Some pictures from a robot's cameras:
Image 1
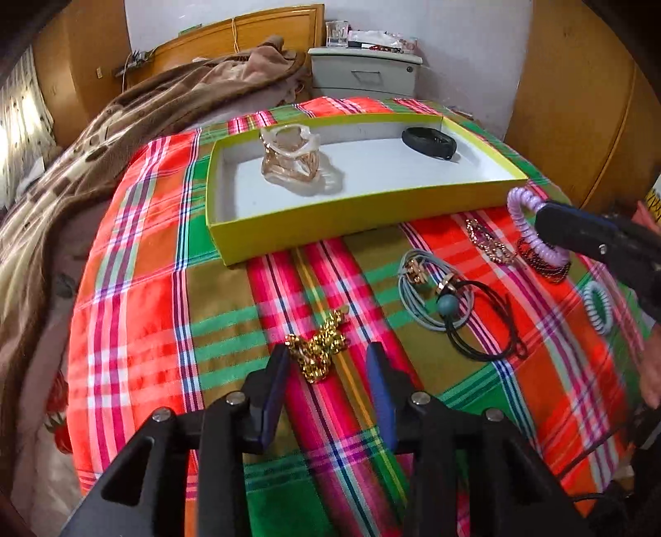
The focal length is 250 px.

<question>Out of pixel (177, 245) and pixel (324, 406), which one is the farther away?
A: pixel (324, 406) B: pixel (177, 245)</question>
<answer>B</answer>
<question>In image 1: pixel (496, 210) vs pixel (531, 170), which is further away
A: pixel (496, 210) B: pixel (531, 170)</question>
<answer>B</answer>
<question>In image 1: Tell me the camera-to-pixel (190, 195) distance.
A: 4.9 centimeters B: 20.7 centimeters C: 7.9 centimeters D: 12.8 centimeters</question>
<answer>B</answer>
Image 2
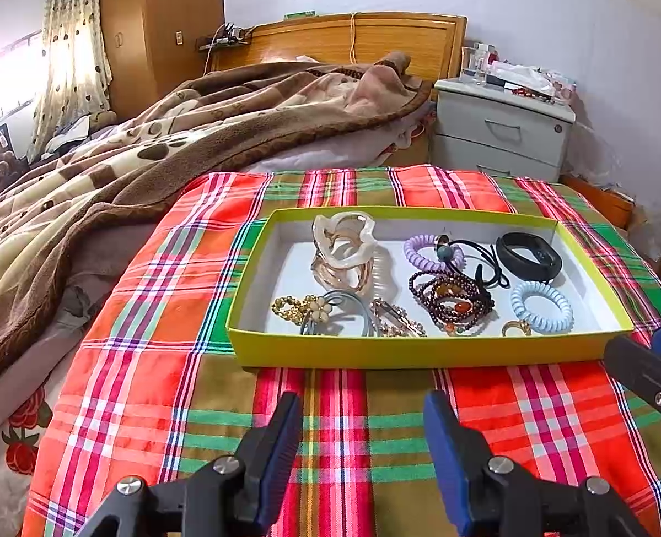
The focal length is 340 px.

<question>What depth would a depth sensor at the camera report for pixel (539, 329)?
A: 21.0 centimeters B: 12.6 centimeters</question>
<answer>A</answer>
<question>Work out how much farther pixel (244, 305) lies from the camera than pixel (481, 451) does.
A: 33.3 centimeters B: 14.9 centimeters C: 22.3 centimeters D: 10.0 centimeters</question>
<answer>B</answer>
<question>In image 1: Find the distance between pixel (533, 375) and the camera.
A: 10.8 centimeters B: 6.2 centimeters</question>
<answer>A</answer>
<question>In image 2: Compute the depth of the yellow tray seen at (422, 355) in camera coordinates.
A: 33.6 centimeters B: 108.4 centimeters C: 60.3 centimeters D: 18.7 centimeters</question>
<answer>D</answer>
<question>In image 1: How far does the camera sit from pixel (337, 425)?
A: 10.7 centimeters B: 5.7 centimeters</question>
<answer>A</answer>
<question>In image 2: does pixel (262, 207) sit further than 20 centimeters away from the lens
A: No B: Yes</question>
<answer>B</answer>
